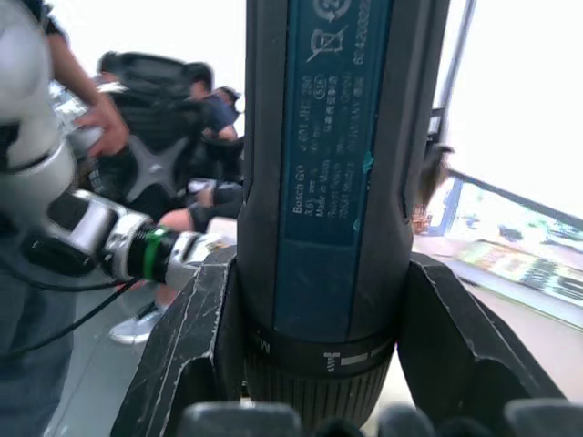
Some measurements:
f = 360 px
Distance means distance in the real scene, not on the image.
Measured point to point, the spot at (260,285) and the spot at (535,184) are one thousand one hundred seventy-three millimetres apart.
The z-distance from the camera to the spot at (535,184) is one thousand eleven millimetres.
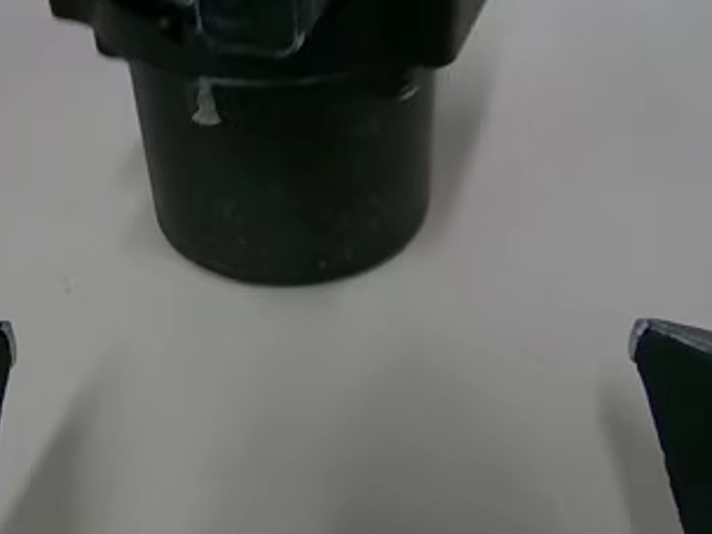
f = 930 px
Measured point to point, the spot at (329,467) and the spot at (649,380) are forty millimetres apart.
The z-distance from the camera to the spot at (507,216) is one hundred sixty millimetres.
